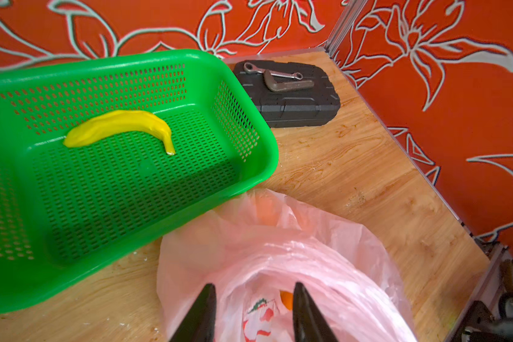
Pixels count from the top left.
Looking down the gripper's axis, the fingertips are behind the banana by 11 inches.
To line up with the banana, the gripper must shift left.
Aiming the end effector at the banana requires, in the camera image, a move up.
